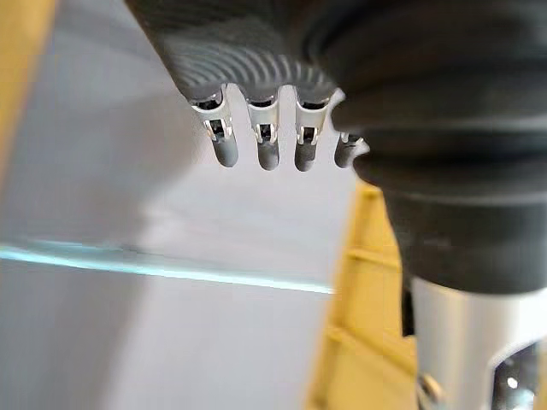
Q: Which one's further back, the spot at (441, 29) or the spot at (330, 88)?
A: spot at (330, 88)
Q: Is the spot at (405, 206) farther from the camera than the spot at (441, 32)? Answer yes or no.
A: yes
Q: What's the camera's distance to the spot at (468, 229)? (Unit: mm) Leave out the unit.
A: 53
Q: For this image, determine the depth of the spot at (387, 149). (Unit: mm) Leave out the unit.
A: 59
